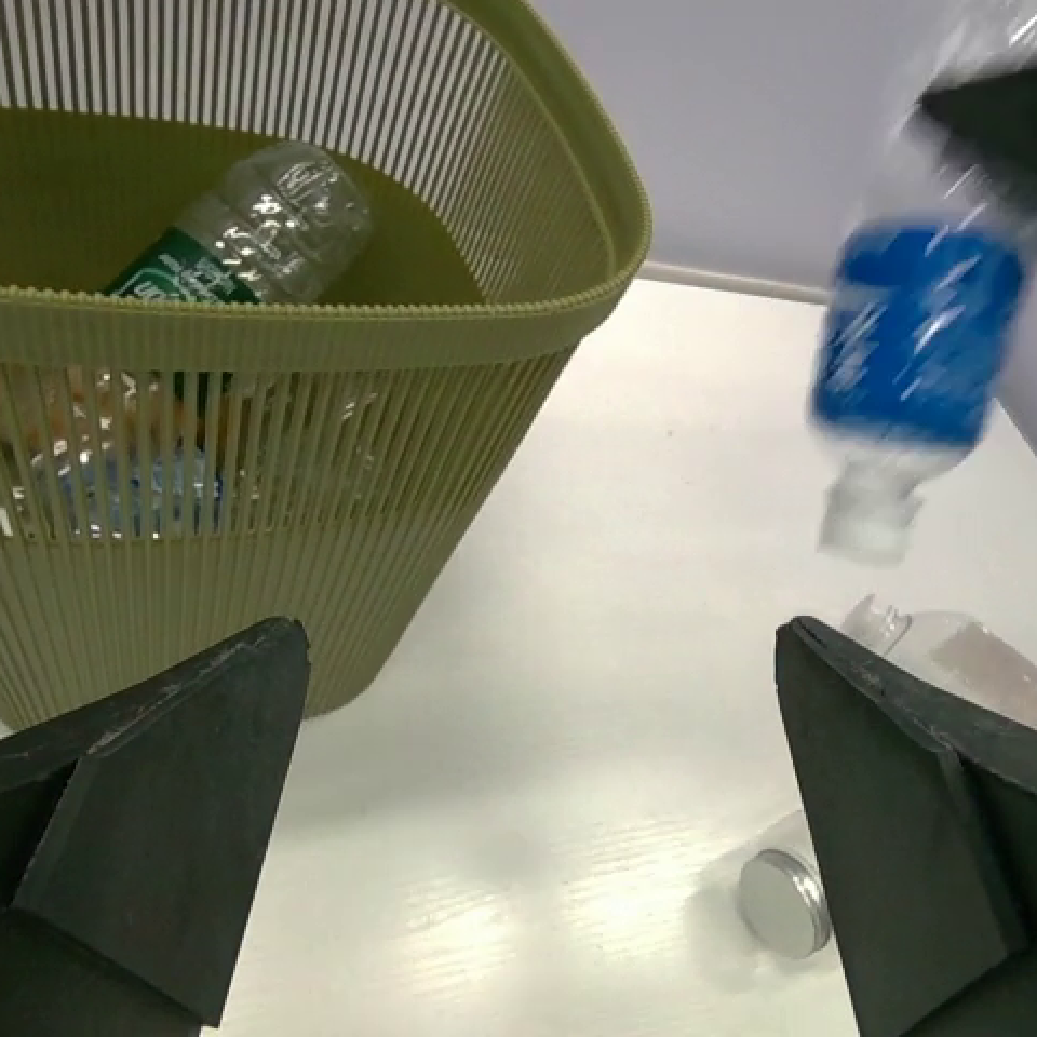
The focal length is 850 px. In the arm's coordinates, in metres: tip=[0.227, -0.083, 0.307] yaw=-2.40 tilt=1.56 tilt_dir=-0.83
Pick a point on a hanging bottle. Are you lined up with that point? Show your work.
Hanging bottle: pixel (914, 357)
Spot straight below the gripper: (318, 965)
Offset right in the picture ≈ 0.117 m
Offset up in the picture ≈ 0.119 m
Picture right, in the arm's axes = (cos(yaw), sin(yaw)) = (cos(-2.40), sin(-2.40)) = (-0.737, -0.675)
Picture up, in the arm's axes = (-sin(yaw), cos(yaw)) = (0.675, -0.737)
Move = offset right × picture right + offset up × picture up = 0.117 × (-0.737, -0.675) + 0.119 × (0.675, -0.737) = (-0.006, -0.167) m
Target = tip + move = (0.227, -0.083) + (-0.006, -0.167) = (0.221, -0.250) m
Distance to move = √((-0.006)² + (-0.167)²) = 0.167 m
Lined up (within 0.02 m)? 0.167 ≥ 0.02, so no
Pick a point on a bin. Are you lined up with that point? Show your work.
Bin: pixel (201, 497)
Spot straight below the gripper: (318, 965)
Offset right in the picture ≈ -0.074 m
Offset up in the picture ≈ 0.077 m
Picture right, in the arm's axes = (cos(yaw), sin(yaw)) = (cos(-2.40), sin(-2.40)) = (-0.737, -0.675)
Picture up, in the arm's axes = (-sin(yaw), cos(yaw)) = (0.675, -0.737)
Move = offset right × picture right + offset up × picture up = -0.074 × (-0.737, -0.675) + 0.077 × (0.675, -0.737) = (0.107, -0.007) m
Target = tip + move = (0.227, -0.083) + (0.107, -0.007) = (0.334, -0.090) m
Distance to move = √(0.107² + (-0.007)²) = 0.107 m
Lined up (within 0.02 m)? 0.107 ≥ 0.02, so no
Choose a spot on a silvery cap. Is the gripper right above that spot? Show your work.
Silvery cap: pixel (785, 901)
Spot straight below the gripper: (318, 965)
Offset right in the picture ≈ 0.220 m
Offset up in the picture ≈ 0.036 m
Picture right, in the arm's axes = (cos(yaw), sin(yaw)) = (cos(-2.40), sin(-2.40)) = (-0.737, -0.675)
Picture up, in the arm's axes = (-sin(yaw), cos(yaw)) = (0.675, -0.737)
Move = offset right × picture right + offset up × picture up = 0.220 × (-0.737, -0.675) + 0.036 × (0.675, -0.737) = (-0.138, -0.175) m
Target = tip + move = (0.227, -0.083) + (-0.138, -0.175) = (0.089, -0.258) m
Distance to move = √((-0.138)² + (-0.175)²) = 0.223 m
Lined up (within 0.02 m)? 0.223 ≥ 0.02, so no
